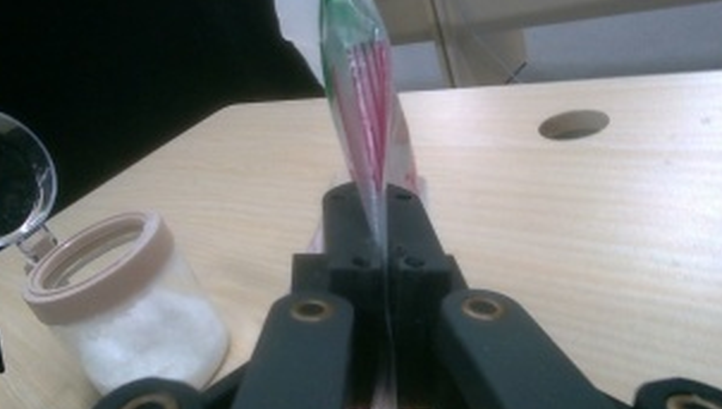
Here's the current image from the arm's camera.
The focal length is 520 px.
Operator: In this image, is the jar @ (127, 307) over 44 cm away from the camera?
Robot: no
Operator: Which is the closer of the two, the point at (443, 51) or the bag @ (362, 82)? Answer in a sentence.
Robot: When the point at (443, 51) and the bag @ (362, 82) are compared by distance to the camera, the closer is the bag @ (362, 82).
Operator: Please estimate how far the jar @ (127, 307) lies from the bag @ (362, 82). (Unit: cm) Answer in a sentence.
Robot: Measured in 3D, the distance from the jar @ (127, 307) to the bag @ (362, 82) is 20.4 cm.
Operator: Next: the point at (608, 206) or the point at (103, 139), which is closer to the camera? Answer in a sentence.
Robot: Between the point at (103, 139) and the point at (608, 206), the nearer to the camera turns out to be the point at (608, 206).
Operator: How far do you reckon the point at (103, 139) is from the point at (25, 135)? (Unit: cm) Answer in a sentence.
Robot: The distance of the point at (103, 139) from the point at (25, 135) is about 101.5 cm.
Operator: Less than 20 cm from the camera: is that where the point at (283, 228) is?
Robot: no
Operator: The point at (443, 51) is how far from the point at (694, 209)? (Unit: cm) Answer in a sentence.
Robot: The point at (443, 51) lies at a distance from the point at (694, 209) of about 159.2 cm.
Operator: In this picture, how far from the camera is the point at (596, 355)? (Unit: cm) Tell me briefly.
Robot: The point at (596, 355) sits 23.9 cm from the camera.
